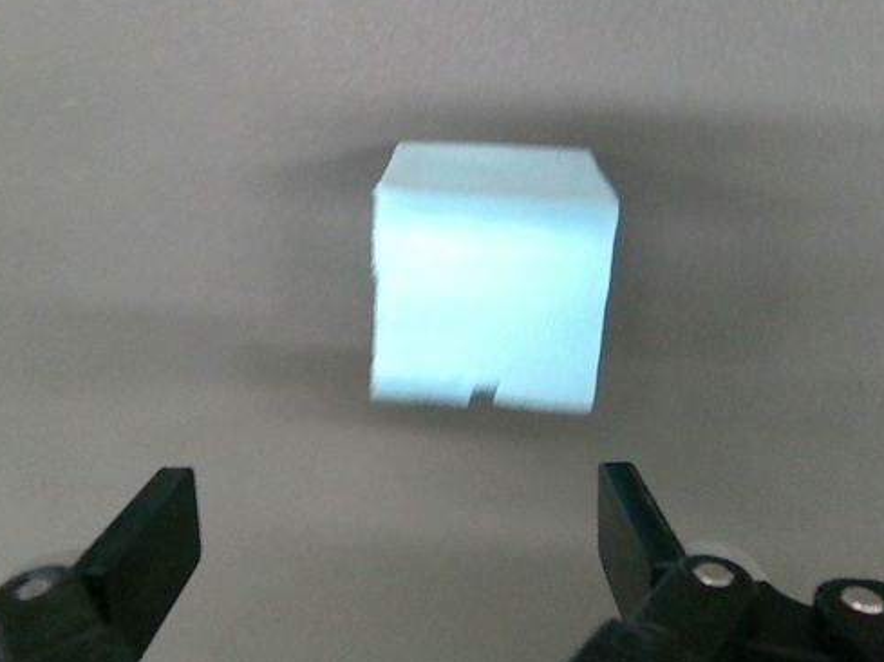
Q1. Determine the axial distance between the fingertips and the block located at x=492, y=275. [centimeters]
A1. 0.7 cm

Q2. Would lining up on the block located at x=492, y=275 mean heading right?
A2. yes

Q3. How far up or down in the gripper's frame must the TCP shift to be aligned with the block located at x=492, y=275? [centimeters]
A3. 5.5 cm up

